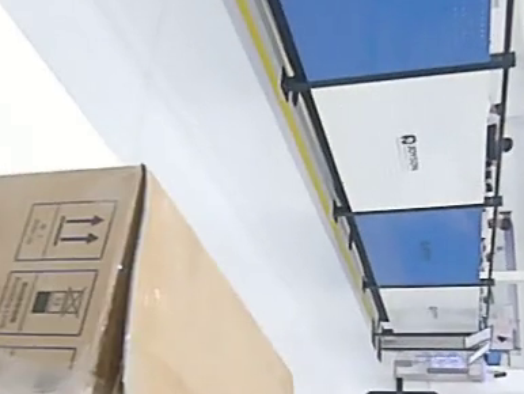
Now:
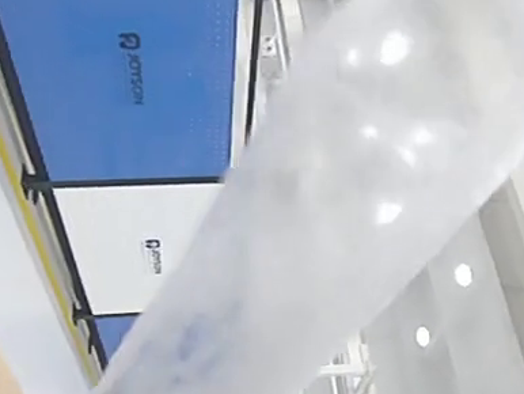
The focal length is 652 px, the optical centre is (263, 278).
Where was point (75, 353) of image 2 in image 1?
[336, 250]
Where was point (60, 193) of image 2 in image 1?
[318, 93]
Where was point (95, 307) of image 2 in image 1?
[354, 204]
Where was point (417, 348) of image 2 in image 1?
out of view
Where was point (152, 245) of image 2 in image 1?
[408, 140]
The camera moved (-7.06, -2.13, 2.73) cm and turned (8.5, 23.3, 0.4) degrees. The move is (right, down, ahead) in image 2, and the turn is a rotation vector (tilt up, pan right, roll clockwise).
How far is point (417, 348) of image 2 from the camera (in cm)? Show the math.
In image 1: out of view, so can't triangulate
Estimated depth ≈ 751.7 cm
